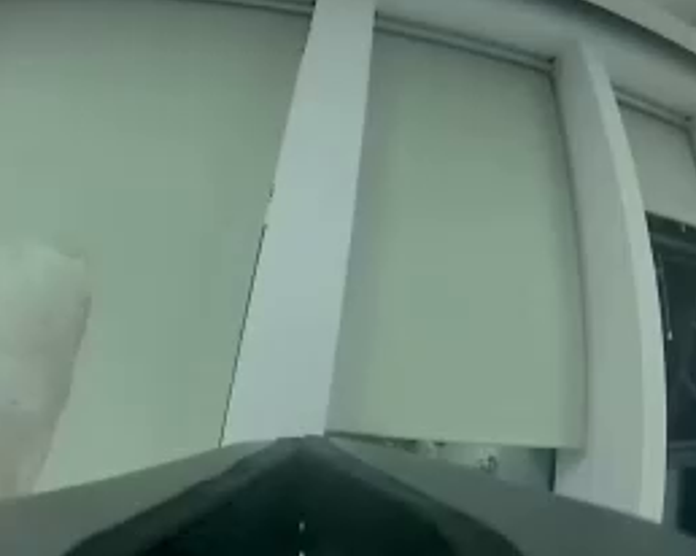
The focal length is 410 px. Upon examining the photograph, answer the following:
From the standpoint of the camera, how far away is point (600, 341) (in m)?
1.104

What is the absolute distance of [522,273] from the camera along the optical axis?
46.23 inches

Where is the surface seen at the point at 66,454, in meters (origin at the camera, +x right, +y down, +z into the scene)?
(-0.659, 0.439, 0.810)

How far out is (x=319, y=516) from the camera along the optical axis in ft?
0.329

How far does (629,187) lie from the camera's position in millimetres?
1126

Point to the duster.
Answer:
[9,354]

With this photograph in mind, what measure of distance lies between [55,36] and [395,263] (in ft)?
4.781

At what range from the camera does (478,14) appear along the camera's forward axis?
4.360ft

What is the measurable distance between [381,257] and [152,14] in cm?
122.3

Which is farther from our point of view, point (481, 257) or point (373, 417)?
point (481, 257)

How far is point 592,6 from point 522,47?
429 millimetres

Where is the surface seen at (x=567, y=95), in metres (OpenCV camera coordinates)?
(0.858, -0.679, 1.384)

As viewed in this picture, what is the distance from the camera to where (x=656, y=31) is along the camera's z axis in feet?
4.367

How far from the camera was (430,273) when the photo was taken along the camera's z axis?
1.115m

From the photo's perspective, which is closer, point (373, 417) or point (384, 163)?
point (373, 417)

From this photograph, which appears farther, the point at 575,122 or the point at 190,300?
the point at 575,122

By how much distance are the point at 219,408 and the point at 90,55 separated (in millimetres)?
1243

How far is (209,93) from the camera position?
115.8 centimetres
